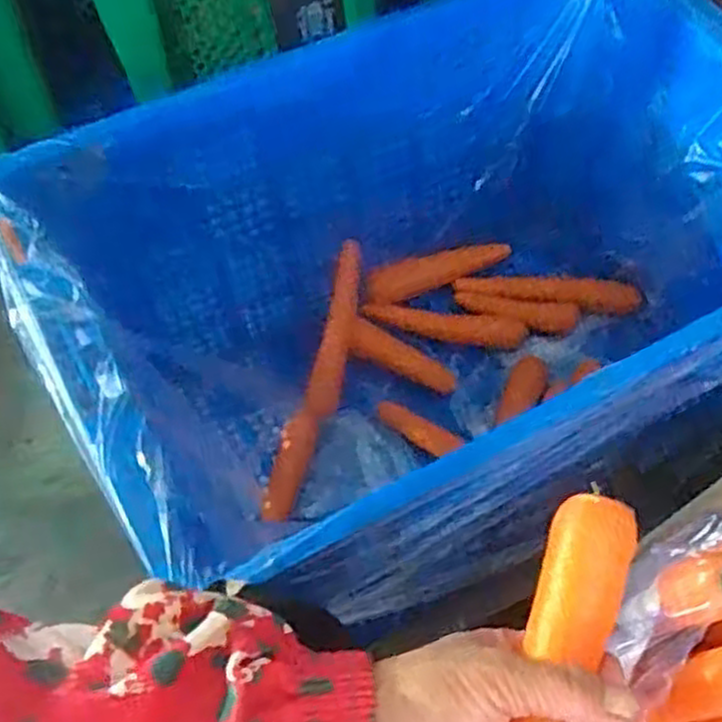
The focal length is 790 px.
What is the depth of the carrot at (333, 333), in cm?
80.5
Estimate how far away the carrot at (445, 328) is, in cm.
84.8
